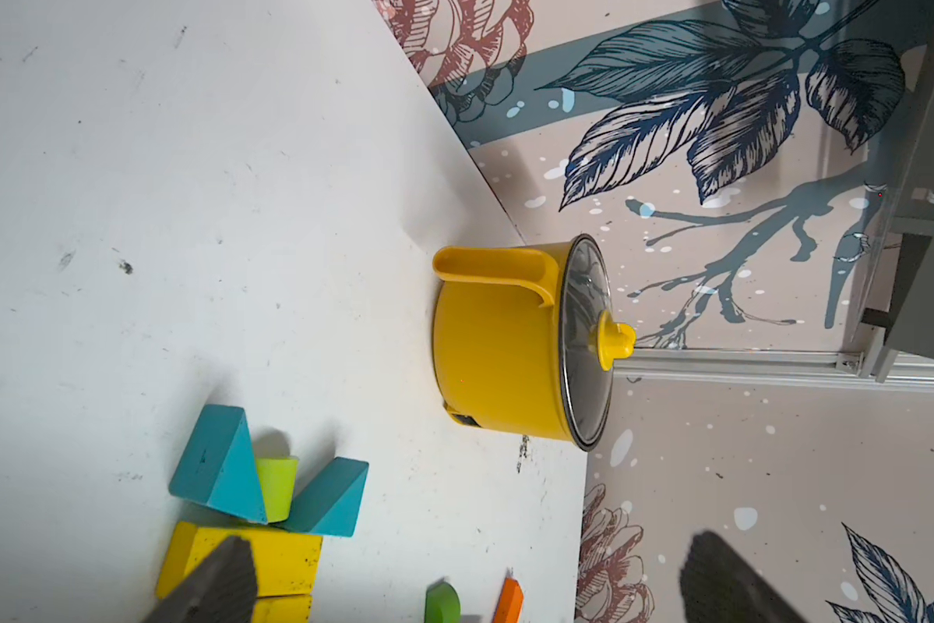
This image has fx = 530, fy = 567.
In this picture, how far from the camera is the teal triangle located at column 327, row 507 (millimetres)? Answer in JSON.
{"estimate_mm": 303}
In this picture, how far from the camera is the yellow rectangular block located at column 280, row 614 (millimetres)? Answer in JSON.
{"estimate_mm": 284}
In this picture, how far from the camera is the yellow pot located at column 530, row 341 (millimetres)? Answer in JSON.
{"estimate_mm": 404}
